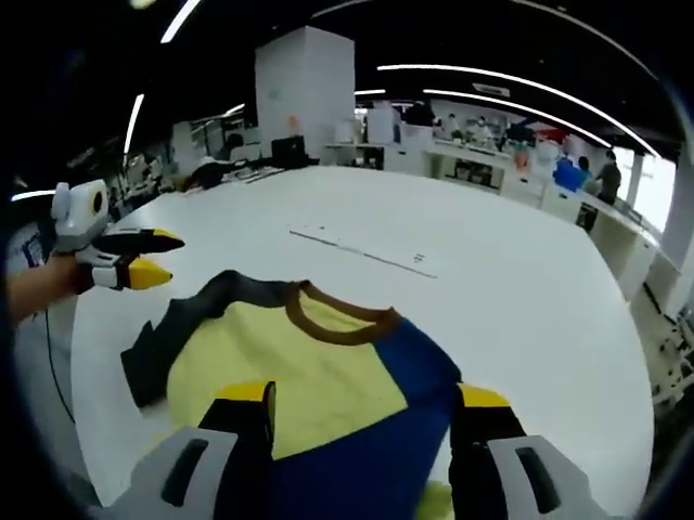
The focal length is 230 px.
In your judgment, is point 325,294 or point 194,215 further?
point 194,215

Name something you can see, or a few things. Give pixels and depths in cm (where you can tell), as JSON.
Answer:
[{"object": "dark grey sleeve", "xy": [163, 340]}, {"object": "shirt", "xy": [313, 378], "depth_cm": 19.5}, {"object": "thin white strip", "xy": [363, 249], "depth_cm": 37.9}]

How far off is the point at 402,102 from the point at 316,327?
6144 mm

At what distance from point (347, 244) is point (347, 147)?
3003 millimetres

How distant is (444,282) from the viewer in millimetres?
310

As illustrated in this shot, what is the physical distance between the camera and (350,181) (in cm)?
76.0

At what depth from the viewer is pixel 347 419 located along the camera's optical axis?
161 millimetres

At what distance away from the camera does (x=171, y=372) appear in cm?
17.1

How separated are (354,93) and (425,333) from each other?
11.975 ft

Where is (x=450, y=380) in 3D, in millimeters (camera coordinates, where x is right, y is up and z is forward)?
(81, -89, 178)

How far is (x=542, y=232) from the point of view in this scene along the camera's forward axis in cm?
46.2

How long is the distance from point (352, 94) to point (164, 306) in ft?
11.830

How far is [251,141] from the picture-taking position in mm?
2769

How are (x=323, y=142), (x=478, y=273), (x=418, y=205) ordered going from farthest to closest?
(x=323, y=142) > (x=418, y=205) > (x=478, y=273)

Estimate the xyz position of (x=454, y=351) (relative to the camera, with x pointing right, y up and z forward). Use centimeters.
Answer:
(10.1, -7.5, 21.9)

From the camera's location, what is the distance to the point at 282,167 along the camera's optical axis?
3.407ft

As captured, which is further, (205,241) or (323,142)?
(323,142)

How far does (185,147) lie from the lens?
3500 millimetres
